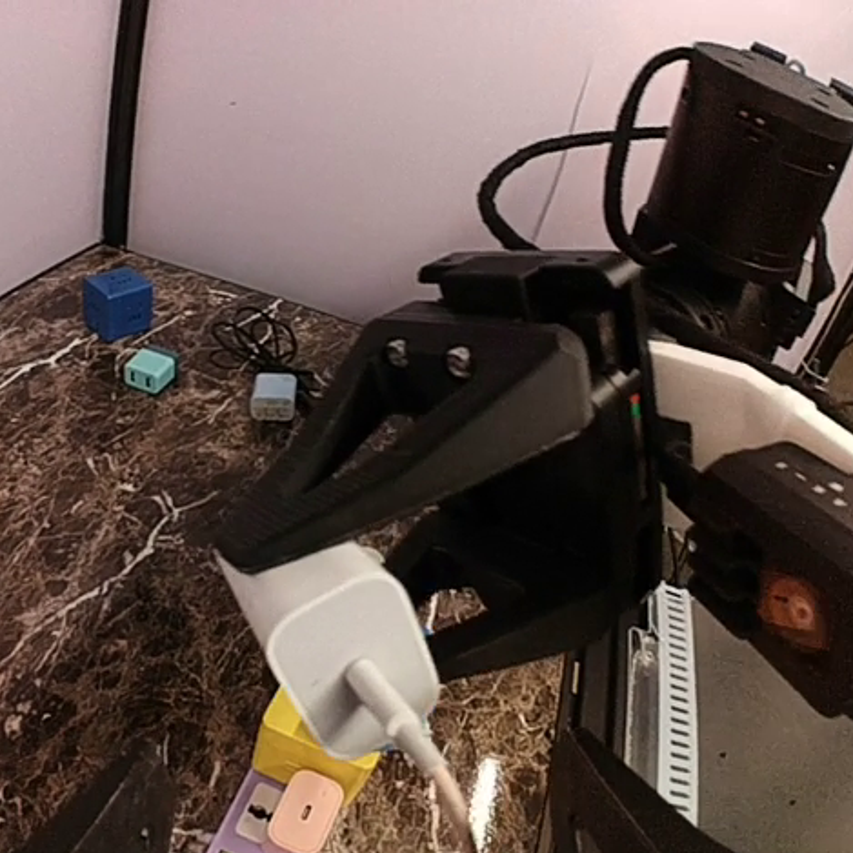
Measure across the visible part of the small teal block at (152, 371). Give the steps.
Actual span ≈ 5.0 cm
Edge pixels: (127, 363), (174, 379)
Apparent span = √((174 − 127)² + (379 − 363)²) = 50 px
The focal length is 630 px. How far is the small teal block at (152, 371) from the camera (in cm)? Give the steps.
Distance = focal length × actual span / apparent span = 630 × 5.0 / 50 = 63.0 cm
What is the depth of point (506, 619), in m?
0.14
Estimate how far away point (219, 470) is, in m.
0.54
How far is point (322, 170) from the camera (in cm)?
76.5
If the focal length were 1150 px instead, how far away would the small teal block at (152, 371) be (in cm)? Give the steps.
Distance = focal length × actual span / apparent span = 1150 × 5.0 / 50 = 115.0 cm
